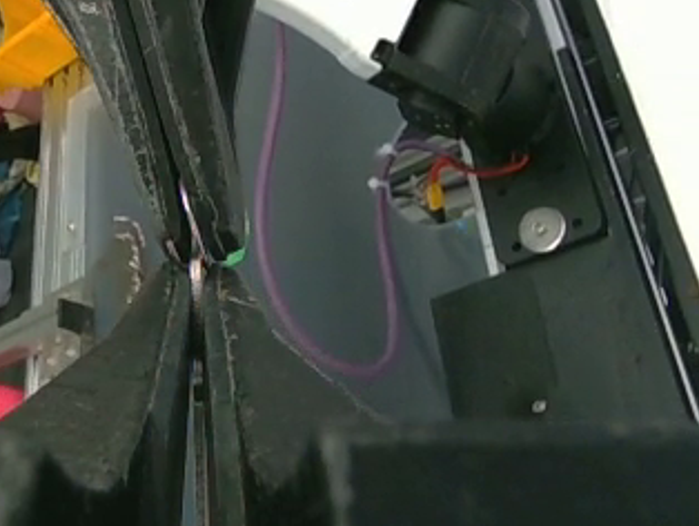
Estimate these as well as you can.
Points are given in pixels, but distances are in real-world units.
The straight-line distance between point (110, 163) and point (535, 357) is 0.51 m.
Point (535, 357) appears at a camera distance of 0.55 m.
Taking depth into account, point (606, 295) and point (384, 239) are 0.17 m apart.
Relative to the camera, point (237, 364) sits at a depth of 0.10 m.
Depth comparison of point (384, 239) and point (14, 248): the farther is point (14, 248).
